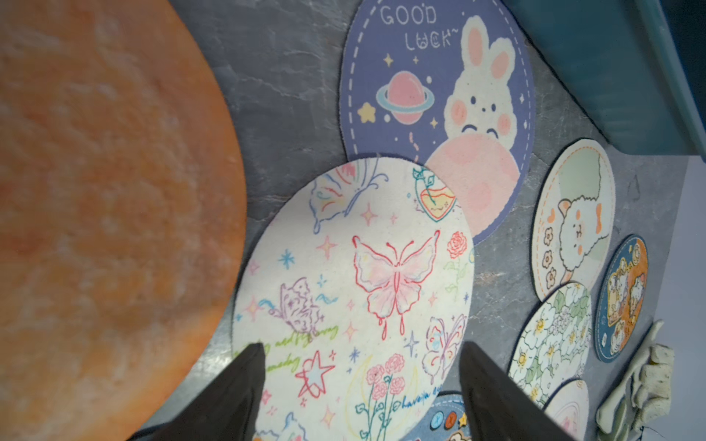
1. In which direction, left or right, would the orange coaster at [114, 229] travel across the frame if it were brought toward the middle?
right
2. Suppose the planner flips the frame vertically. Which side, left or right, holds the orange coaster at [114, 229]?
left
